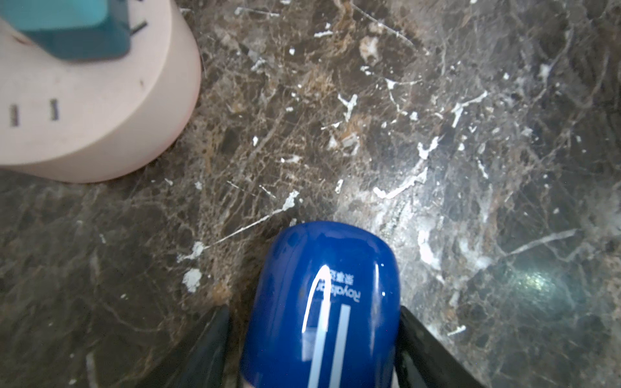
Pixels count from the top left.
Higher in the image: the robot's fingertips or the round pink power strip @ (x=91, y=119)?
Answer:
In the image, the round pink power strip @ (x=91, y=119) appears higher than the robot's fingertips.
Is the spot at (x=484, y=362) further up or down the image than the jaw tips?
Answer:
In the image, the spot at (x=484, y=362) appears further down.
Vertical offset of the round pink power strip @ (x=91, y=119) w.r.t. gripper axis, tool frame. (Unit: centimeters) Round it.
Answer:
You need 8 cm up.
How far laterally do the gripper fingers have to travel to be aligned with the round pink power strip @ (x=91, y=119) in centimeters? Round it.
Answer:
From here, 8 cm to the left.
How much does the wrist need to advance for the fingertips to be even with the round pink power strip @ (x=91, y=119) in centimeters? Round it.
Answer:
About 2 cm.
